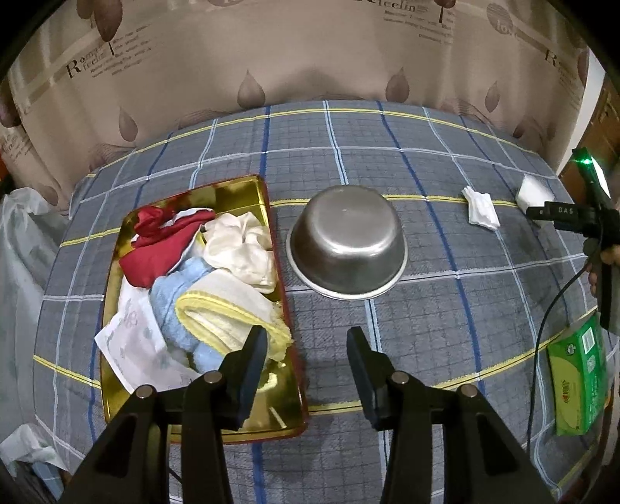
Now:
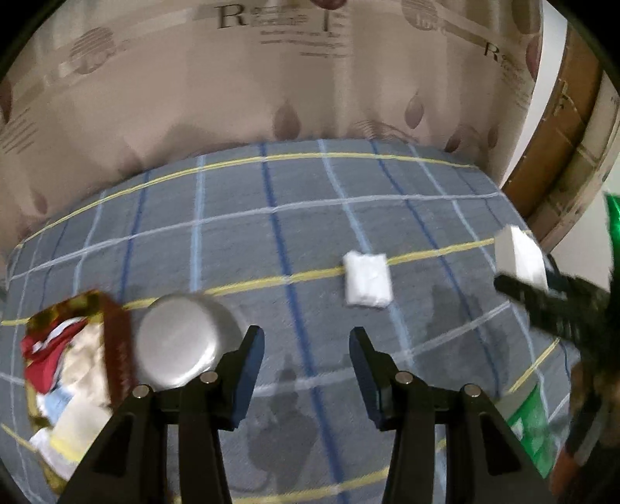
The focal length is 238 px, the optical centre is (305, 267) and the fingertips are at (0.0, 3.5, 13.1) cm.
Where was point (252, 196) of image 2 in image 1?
[380, 137]
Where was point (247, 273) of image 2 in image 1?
[392, 189]
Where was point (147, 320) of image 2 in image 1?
[323, 201]
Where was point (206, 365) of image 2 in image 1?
[390, 241]
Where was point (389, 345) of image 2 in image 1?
[501, 259]
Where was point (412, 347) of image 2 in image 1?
[515, 265]
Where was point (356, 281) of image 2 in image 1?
[476, 206]
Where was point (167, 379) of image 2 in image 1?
[352, 250]
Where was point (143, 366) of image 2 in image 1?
[321, 239]
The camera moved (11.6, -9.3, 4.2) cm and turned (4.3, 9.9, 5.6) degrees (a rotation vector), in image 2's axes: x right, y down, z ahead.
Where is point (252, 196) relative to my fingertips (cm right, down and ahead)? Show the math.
Same point in image 1: (380, 137)
Lens distortion: too large to triangulate
Depth by eye ≈ 32.1 cm
Right of the camera ≈ -7.6 cm
Down from the camera ≈ -10.1 cm
From the fingertips = (right, down, depth) - fingertips = (-7.6, -10.1, 32.1) - (0.0, 3.5, 13.1) = (-7.6, -13.6, 19.0) cm
Between the fingers? no
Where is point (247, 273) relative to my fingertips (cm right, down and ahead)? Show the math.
Same point in image 1: (392, 189)
Lens distortion: too large to triangulate
Depth by eye ≈ 25.7 cm
Right of the camera ≈ -6.5 cm
Down from the camera ≈ 0.7 cm
From the fingertips = (right, down, depth) - fingertips = (-6.5, 0.7, 25.7) - (0.0, 3.5, 13.1) = (-6.5, -2.8, 12.6) cm
Between the fingers? no
